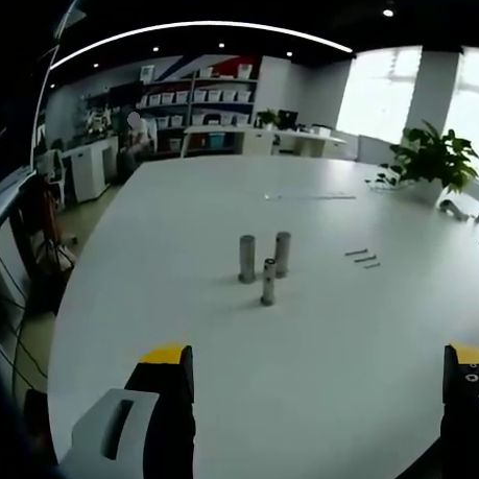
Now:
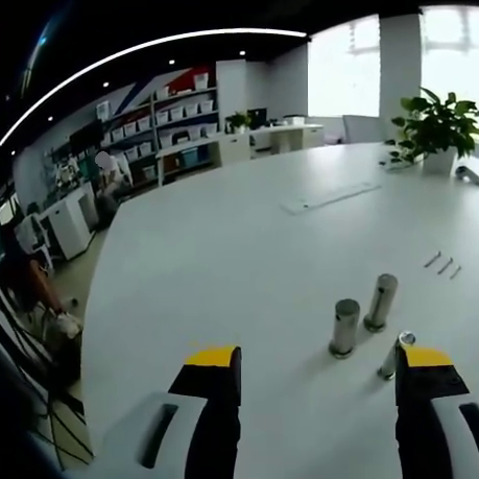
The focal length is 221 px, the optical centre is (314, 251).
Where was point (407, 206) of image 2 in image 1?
[366, 215]
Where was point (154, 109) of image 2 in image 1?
[195, 85]
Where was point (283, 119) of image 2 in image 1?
[311, 127]
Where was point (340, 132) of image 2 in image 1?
[356, 150]
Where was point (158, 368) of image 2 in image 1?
[133, 262]
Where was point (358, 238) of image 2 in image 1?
[304, 225]
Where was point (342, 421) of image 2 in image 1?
[223, 316]
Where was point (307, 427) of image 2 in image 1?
[200, 312]
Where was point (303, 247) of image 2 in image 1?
[260, 220]
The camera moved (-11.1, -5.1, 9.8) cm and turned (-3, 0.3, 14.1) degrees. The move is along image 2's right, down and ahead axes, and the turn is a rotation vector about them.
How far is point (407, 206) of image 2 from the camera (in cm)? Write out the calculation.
In image 1: (366, 215)
Lens distortion: too large to triangulate
Depth by eye ≈ 47.3 cm
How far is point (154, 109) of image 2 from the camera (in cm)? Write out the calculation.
In image 1: (195, 85)
Lens distortion: too large to triangulate
Depth by eye ≈ 306.1 cm
